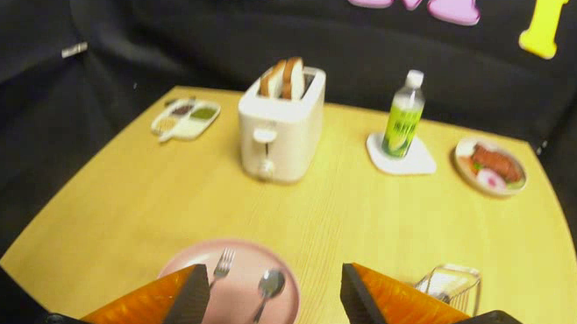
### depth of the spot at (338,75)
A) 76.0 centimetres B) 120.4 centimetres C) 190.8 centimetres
A

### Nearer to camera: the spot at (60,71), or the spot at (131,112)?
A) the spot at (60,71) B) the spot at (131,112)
A

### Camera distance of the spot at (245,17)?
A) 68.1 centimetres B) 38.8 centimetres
A

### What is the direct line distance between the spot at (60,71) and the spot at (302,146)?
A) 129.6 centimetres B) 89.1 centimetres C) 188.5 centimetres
B

